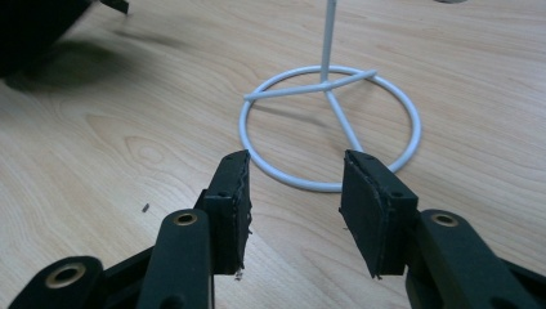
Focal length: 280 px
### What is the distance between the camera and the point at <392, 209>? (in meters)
It's 0.070 meters away.

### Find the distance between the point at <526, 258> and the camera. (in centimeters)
I'd say 14.1 centimeters.

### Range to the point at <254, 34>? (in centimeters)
Close to 31.7 centimeters.

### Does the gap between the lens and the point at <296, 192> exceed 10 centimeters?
yep

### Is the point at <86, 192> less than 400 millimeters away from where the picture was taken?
yep

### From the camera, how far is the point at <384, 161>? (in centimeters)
The camera is 18.8 centimeters from the point at <384, 161>.

